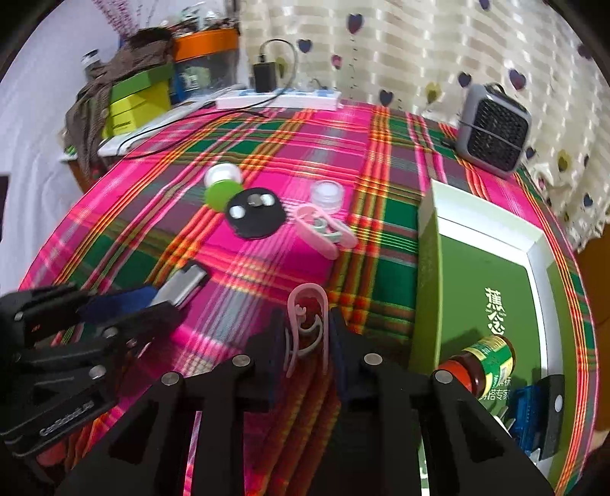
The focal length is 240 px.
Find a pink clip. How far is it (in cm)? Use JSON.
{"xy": [325, 242], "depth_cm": 15.4}
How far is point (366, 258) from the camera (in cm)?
16.5
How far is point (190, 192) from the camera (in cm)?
21.6
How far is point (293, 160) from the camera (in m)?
0.246
